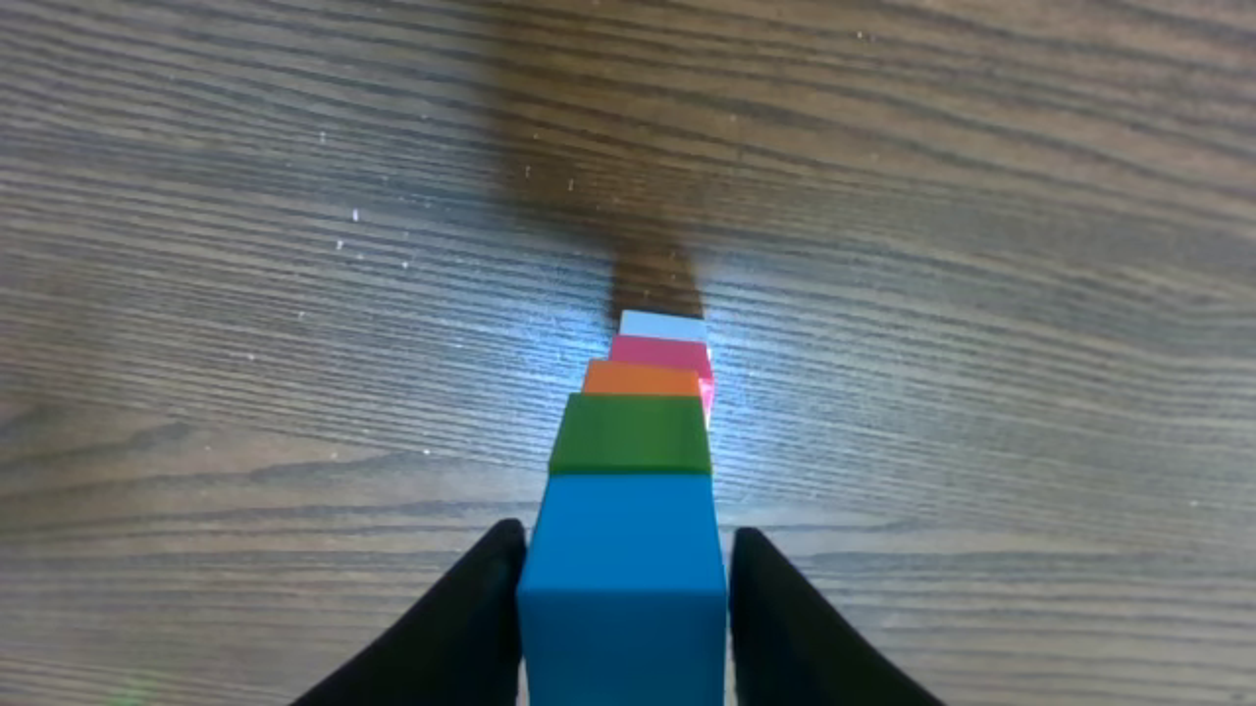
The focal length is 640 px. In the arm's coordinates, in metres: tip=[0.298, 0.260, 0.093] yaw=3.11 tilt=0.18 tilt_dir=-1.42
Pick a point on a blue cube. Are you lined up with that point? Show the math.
Blue cube: pixel (623, 608)
Spot straight below the gripper: (626, 556)
Offset right in the image ≈ 0.001 m
Offset up in the image ≈ 0.003 m
Image right, in the arm's axes = (cos(yaw), sin(yaw)) = (cos(3.11), sin(3.11)) = (-1.000, 0.032)
Image up, in the arm's axes = (-sin(yaw), cos(yaw)) = (-0.032, -1.000)
Move = offset right · image right + offset up · image up = 0.001 · (-1.000, 0.032) + 0.003 · (-0.032, -1.000) = (-0.001, -0.003) m
Goal = tip + move = (0.298, 0.260) + (-0.001, -0.003) = (0.297, 0.257) m
Distance to move = √((-0.001)² + (-0.003)²) = 0.003 m
Lined up (within 0.02 m)? 0.003 < 0.02, so yes
